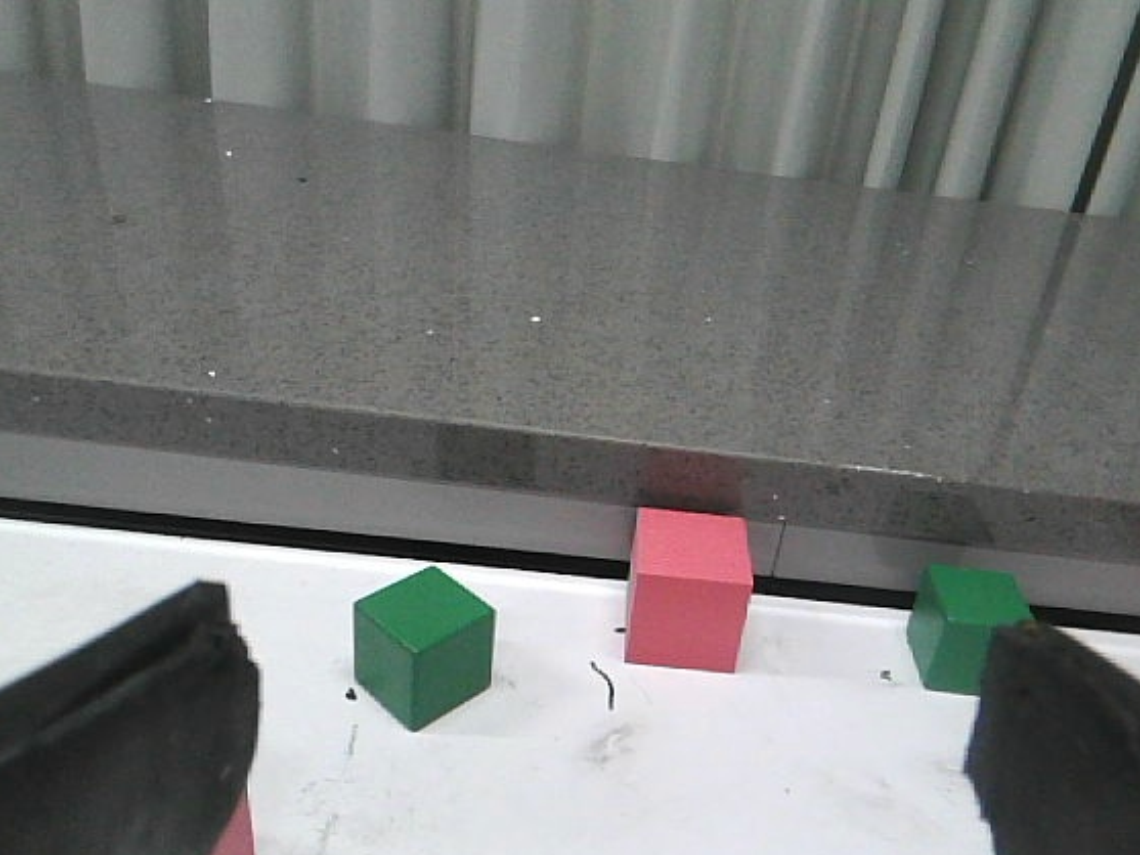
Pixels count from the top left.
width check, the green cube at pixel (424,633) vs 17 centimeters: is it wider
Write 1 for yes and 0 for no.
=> 0
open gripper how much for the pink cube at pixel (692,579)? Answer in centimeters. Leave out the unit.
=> 6.1
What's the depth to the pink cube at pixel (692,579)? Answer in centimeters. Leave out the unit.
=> 49.9
